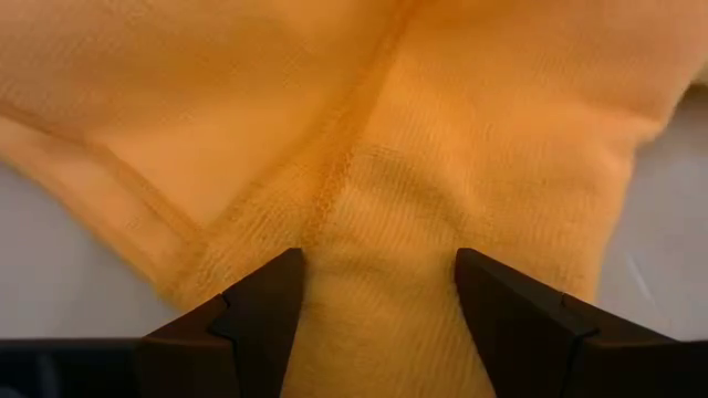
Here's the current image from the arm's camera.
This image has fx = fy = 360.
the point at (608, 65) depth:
131 mm
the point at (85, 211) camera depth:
120 mm
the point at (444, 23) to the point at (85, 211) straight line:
147 mm
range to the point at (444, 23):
140 mm
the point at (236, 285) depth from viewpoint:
78 mm
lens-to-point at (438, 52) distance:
139 mm
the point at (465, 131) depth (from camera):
130 mm
